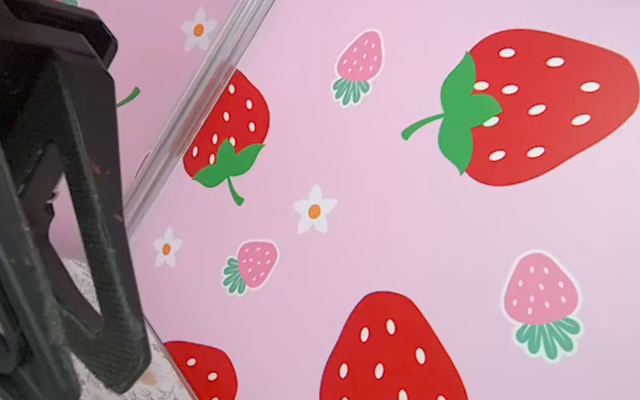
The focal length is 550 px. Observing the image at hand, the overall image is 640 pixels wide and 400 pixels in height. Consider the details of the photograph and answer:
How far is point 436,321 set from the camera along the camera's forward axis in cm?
63.6

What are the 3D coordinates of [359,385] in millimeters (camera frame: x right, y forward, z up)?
(40, 655, -203)

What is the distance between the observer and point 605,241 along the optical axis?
585 millimetres

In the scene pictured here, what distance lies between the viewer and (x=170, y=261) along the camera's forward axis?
0.844 metres

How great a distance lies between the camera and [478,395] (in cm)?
59.7

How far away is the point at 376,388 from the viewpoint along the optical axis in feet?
2.117

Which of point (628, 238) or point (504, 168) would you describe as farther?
point (504, 168)

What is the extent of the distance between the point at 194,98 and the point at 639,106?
56.7cm

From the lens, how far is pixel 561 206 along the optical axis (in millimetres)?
611

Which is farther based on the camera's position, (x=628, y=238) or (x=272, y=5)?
(x=272, y=5)

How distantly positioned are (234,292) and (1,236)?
0.685 meters

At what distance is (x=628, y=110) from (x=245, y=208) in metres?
0.455

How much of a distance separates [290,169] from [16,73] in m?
0.653

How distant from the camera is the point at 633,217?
0.581m

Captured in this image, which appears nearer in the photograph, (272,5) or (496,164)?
(496,164)

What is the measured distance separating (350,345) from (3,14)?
0.595m

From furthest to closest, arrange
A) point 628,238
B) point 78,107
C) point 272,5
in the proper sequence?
point 272,5
point 628,238
point 78,107

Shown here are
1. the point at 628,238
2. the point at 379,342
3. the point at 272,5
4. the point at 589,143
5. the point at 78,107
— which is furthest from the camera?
the point at 272,5

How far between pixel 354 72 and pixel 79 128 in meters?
0.663

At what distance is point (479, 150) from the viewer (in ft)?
2.181

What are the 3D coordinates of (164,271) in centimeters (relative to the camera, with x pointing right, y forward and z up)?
(-25.0, 84.6, -10.7)

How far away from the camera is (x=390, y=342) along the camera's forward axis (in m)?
0.653

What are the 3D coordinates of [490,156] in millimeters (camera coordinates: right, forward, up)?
(177, 659, 43)
